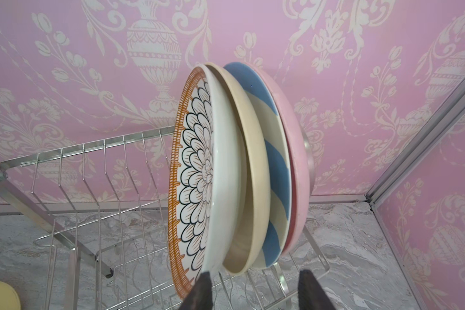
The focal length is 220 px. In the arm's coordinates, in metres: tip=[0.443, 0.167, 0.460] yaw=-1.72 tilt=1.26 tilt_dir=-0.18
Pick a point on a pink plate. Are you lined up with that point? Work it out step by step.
Pink plate: at (301, 164)
Where the gripper would land, going straight down: below the picture
Error right in the picture ≈ 0.036 m
Error up in the picture ≈ 0.076 m
Picture right, in the arm's axes = (cos(yaw), sin(yaw)) = (cos(-1.72), sin(-1.72)) = (-0.149, -0.989)
Picture up, in the arm's axes = (-sin(yaw), cos(yaw)) = (0.989, -0.149)
Move = error right × picture right + error up × picture up = 0.036 × (-0.149, -0.989) + 0.076 × (0.989, -0.149) = (0.070, -0.047) m
New position = tip + move = (0.443, 0.167) + (0.070, -0.047) = (0.513, 0.120) m
Distance to move = √(0.070² + (-0.047)²) = 0.084 m
Lined up (within 0.02 m)? 0.084 ≥ 0.02, so no
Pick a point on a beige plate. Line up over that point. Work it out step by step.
Beige plate: at (251, 178)
Where the gripper would land, going straight down: below the picture
Error right in the picture ≈ 0.001 m
Error up in the picture ≈ 0.064 m
Picture right, in the arm's axes = (cos(yaw), sin(yaw)) = (cos(-1.72), sin(-1.72)) = (-0.149, -0.989)
Picture up, in the arm's axes = (-sin(yaw), cos(yaw)) = (0.989, -0.149)
Move = error right × picture right + error up × picture up = 0.001 × (-0.149, -0.989) + 0.064 × (0.989, -0.149) = (0.063, -0.011) m
New position = tip + move = (0.443, 0.167) + (0.063, -0.011) = (0.506, 0.156) m
Distance to move = √(0.063² + (-0.011)²) = 0.064 m
Lined up before the move (within 0.02 m)? 0.064 ≥ 0.02, so no
